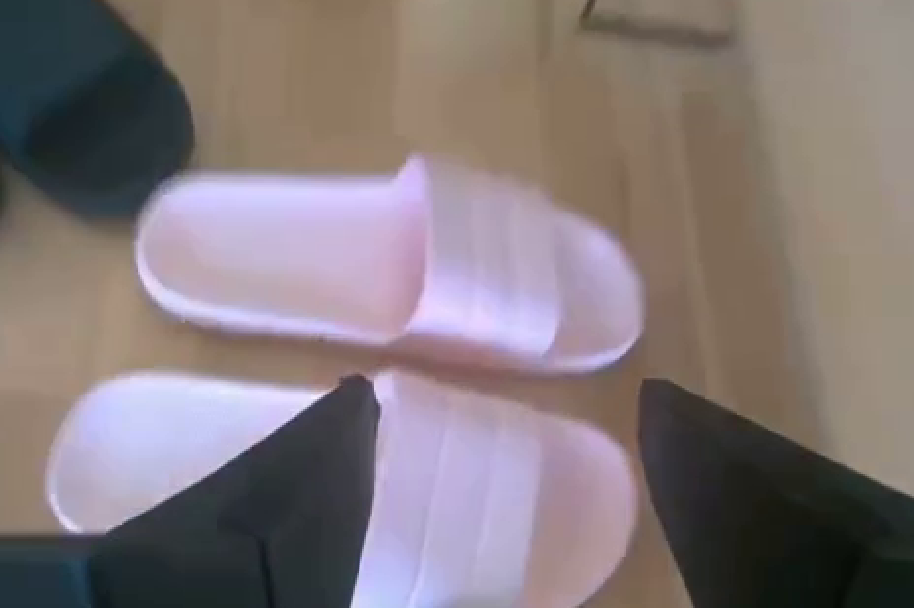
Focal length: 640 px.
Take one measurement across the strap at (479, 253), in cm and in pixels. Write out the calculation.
Physical size ≈ 8.4 cm
Endpoints: (474, 172), (485, 346)
Size in the image = sqrt((485 - 474)^2 + (346 - 172)^2) = 174 px
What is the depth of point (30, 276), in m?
0.30
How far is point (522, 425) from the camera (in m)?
0.27
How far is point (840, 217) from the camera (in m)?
0.40
